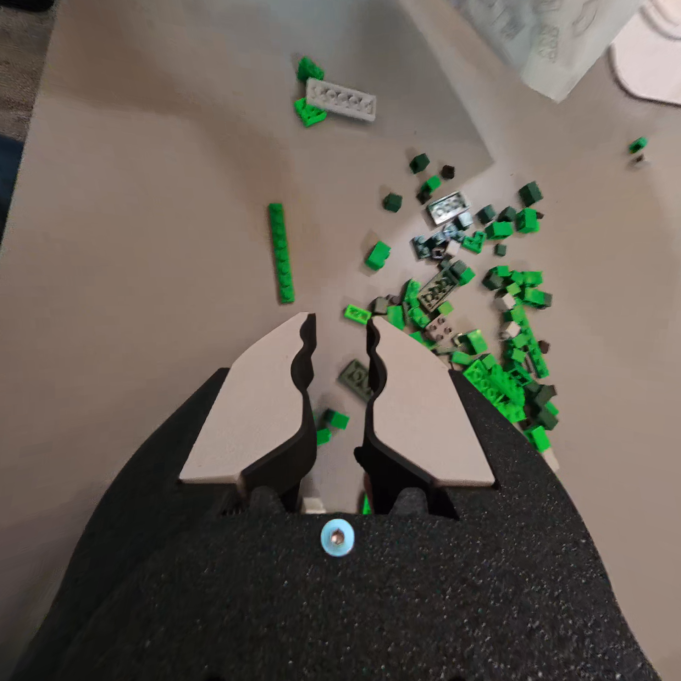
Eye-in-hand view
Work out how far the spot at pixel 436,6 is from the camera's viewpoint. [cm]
23.4 centimeters.
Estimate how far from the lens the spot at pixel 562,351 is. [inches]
8.9 inches.
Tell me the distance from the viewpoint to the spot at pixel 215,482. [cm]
6.2 centimeters.
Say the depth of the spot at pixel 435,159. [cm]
21.8 centimeters.
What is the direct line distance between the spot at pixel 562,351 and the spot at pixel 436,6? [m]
0.298 meters.
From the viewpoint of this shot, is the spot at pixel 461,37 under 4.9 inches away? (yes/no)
No.
